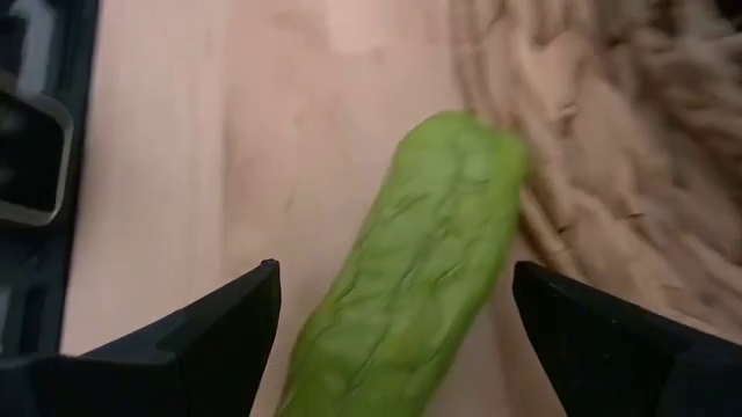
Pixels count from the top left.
[INFO] Euclidean distance to the green cucumber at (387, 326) from fingertips: 2 centimeters
